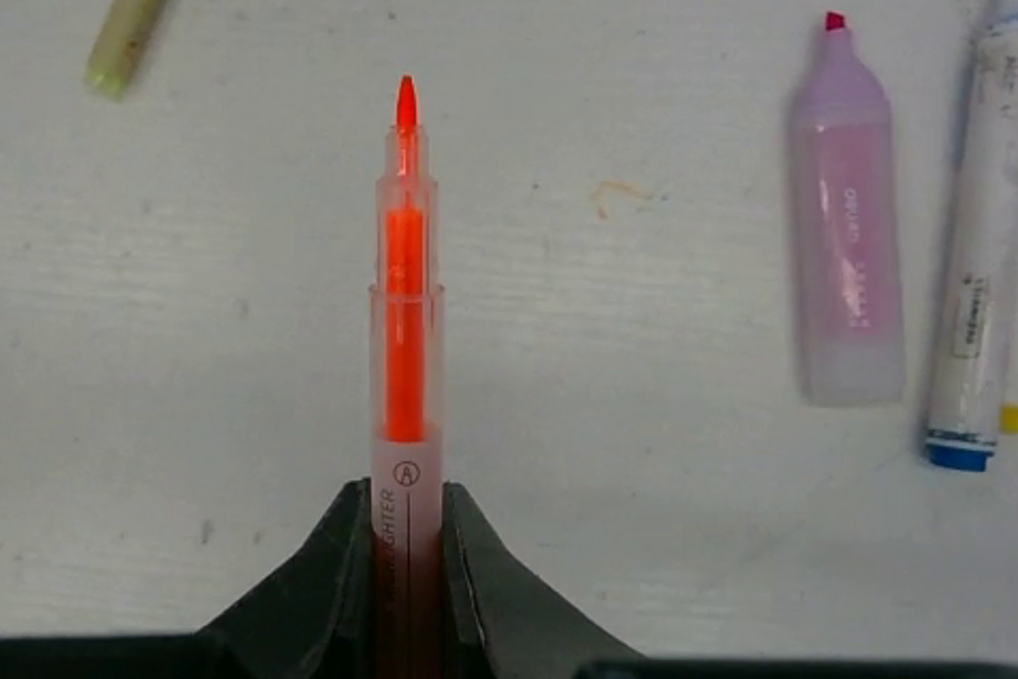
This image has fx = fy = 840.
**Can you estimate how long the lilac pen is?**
Roughly 10.4 cm

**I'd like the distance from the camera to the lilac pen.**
Roughly 22.1 cm

